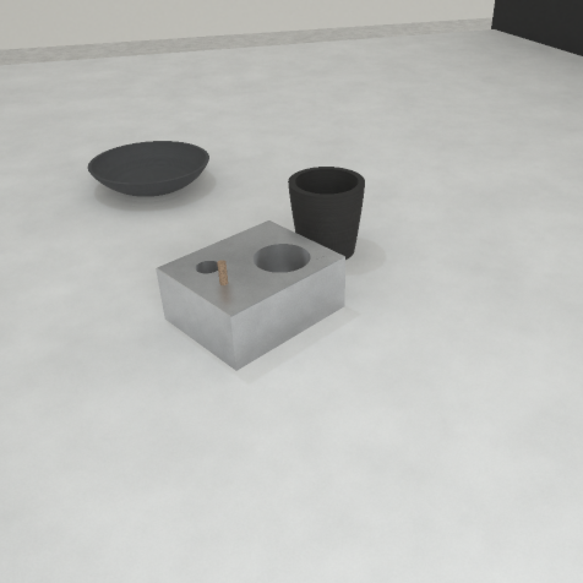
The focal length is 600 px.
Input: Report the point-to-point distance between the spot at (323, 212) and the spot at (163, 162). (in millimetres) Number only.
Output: 250
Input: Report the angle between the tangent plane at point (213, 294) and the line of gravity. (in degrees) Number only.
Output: 90
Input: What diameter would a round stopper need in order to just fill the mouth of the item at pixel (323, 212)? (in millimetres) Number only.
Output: 46
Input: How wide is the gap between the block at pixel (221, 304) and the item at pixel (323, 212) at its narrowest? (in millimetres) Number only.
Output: 21
